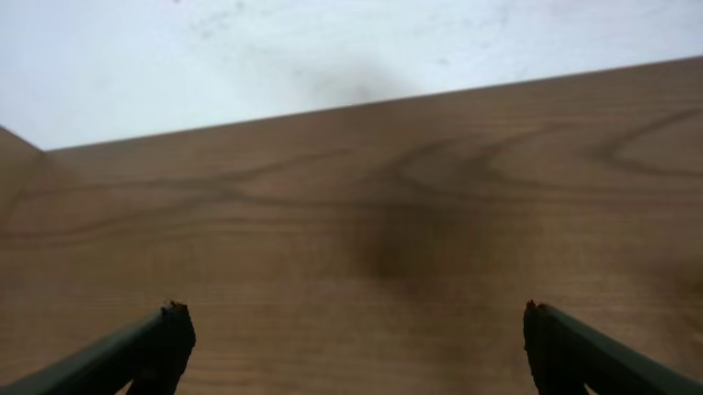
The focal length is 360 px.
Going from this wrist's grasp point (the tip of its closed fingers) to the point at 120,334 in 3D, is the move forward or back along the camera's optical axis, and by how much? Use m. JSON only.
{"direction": "back", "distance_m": 0.023}

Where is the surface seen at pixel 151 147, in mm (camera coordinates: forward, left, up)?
(484, 278, 69)

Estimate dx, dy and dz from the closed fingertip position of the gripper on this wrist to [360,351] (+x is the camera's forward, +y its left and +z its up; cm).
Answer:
(20.3, -0.6, -9.5)

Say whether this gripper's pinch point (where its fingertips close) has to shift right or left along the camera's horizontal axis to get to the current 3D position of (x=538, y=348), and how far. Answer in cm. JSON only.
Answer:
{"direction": "right", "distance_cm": 4.7}

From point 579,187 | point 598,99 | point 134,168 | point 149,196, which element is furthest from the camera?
point 134,168

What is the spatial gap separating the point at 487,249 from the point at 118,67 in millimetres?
431

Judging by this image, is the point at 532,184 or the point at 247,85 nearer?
the point at 532,184

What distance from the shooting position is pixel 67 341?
14.27 inches

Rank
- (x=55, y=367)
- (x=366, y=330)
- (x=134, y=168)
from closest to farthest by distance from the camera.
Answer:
(x=55, y=367) → (x=366, y=330) → (x=134, y=168)

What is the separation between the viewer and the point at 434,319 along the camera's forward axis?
298 mm

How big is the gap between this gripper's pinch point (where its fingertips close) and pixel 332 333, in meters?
0.231

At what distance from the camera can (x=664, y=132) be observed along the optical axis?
0.335m

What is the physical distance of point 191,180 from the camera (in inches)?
17.17

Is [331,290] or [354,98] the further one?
[354,98]

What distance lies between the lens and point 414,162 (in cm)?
37.8

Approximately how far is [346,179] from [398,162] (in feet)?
0.191

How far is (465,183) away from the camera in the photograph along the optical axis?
1.160 ft

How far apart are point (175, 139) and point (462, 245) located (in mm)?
395

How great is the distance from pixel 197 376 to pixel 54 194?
354 millimetres

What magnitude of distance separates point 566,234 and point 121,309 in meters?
0.439

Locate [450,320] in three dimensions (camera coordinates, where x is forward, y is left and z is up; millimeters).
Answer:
(295, -80, -102)

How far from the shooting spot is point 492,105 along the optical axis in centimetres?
39.2

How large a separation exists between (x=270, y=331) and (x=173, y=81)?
0.299m

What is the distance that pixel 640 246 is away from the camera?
0.953ft

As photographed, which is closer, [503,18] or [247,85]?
[503,18]

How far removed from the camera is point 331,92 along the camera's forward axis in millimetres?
415

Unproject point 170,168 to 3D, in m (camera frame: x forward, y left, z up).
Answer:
(0.455, 0.235, 0.038)
